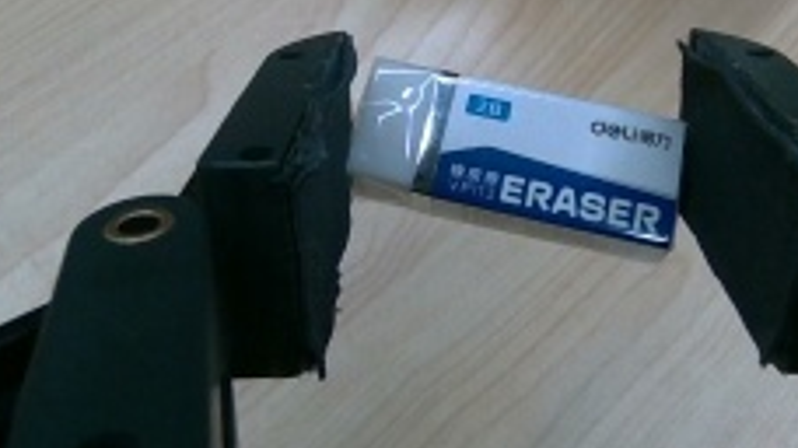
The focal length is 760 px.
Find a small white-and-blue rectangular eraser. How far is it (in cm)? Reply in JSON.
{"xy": [519, 155], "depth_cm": 9.6}
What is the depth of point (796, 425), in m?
0.18
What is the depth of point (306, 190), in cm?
7.9
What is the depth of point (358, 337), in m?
0.18
